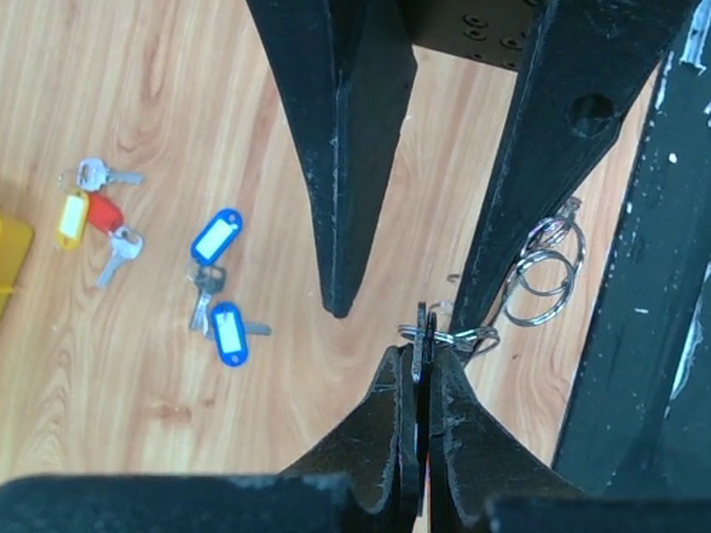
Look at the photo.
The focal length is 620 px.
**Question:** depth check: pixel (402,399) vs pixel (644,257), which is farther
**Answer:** pixel (644,257)

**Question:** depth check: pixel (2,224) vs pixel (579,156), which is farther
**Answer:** pixel (2,224)

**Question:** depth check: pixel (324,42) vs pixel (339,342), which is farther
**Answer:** pixel (339,342)

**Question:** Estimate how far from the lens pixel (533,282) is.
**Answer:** about 423 mm

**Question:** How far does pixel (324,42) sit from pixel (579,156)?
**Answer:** about 53 mm

